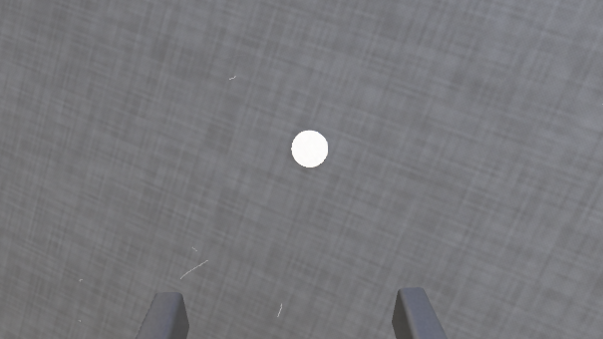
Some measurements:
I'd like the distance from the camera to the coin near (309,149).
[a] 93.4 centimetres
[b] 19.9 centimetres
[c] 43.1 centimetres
[b] 19.9 centimetres
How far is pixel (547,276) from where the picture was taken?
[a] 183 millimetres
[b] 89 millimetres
[a] 183 millimetres
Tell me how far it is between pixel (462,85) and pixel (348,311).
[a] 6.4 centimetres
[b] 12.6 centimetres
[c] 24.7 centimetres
[b] 12.6 centimetres
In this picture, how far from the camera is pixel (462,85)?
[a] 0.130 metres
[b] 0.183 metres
[b] 0.183 metres
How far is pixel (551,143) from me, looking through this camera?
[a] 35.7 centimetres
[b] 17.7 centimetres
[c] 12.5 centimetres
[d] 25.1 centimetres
[b] 17.7 centimetres
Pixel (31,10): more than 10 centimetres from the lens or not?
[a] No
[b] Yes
[b] Yes
